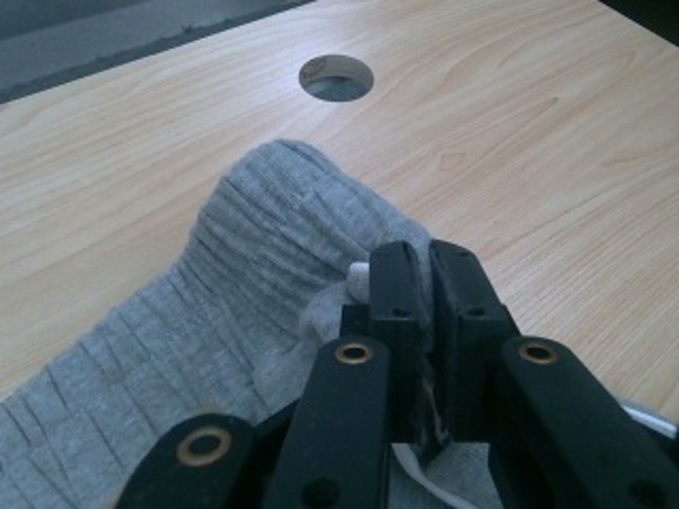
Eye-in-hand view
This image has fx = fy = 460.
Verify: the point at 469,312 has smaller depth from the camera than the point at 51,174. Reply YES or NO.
YES.

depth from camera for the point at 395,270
Roughly 10.1 cm from the viewpoint.

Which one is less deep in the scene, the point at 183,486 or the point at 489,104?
The point at 183,486 is nearer.

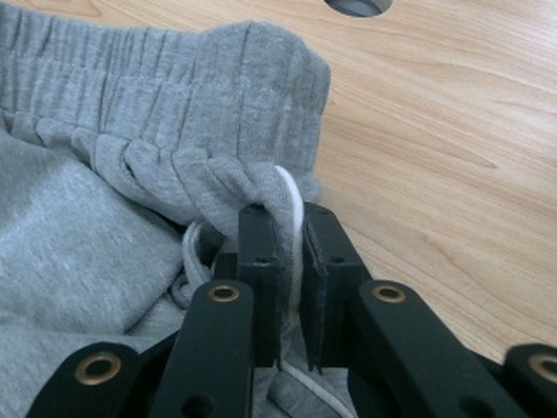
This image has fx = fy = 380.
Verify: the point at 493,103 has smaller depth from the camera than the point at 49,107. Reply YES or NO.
NO.

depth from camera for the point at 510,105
Roughly 22.9 cm from the viewpoint.

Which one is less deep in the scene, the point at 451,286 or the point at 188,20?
The point at 451,286 is nearer.

